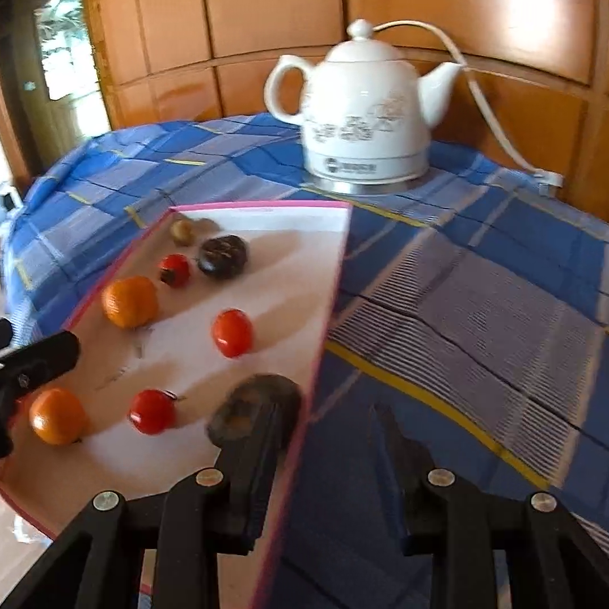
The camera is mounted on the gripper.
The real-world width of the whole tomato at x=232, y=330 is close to 1.0 inches.
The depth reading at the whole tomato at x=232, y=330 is 7.9 inches.
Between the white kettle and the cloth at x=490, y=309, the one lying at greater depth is the white kettle.
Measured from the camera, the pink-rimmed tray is 10.1 inches away.
